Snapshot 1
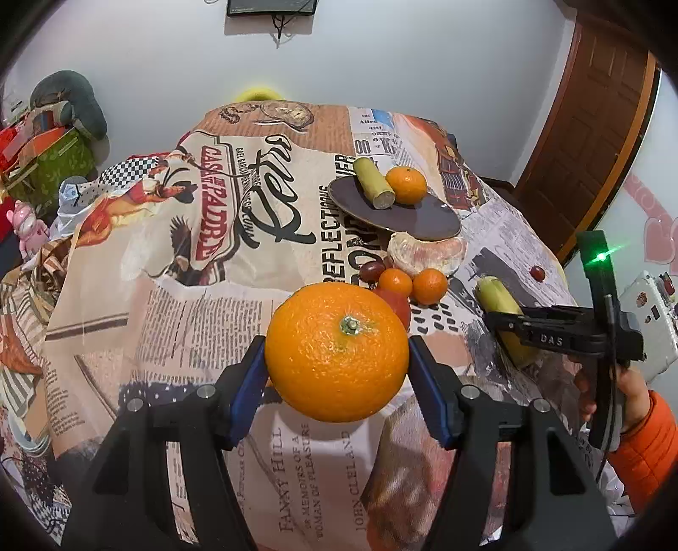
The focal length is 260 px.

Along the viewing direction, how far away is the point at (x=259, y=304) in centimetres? 21.8
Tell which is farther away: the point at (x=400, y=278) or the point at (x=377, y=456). point at (x=400, y=278)
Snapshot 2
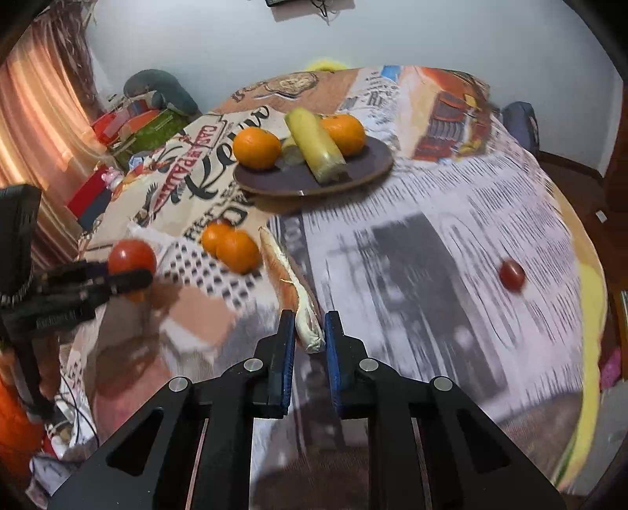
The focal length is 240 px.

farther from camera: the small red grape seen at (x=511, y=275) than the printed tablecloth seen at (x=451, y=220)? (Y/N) N
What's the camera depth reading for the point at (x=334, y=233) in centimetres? 21.0
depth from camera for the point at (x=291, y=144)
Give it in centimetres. 27.0
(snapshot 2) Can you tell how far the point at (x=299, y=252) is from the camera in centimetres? 20.5
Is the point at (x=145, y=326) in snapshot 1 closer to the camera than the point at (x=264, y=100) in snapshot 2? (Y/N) Y
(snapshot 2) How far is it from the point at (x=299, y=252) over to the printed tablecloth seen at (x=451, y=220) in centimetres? 14.0
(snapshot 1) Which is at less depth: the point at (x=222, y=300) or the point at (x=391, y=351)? point at (x=391, y=351)
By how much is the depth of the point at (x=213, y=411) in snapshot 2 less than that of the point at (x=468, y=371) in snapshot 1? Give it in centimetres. 14.8
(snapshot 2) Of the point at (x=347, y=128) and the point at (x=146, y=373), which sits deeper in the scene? point at (x=347, y=128)
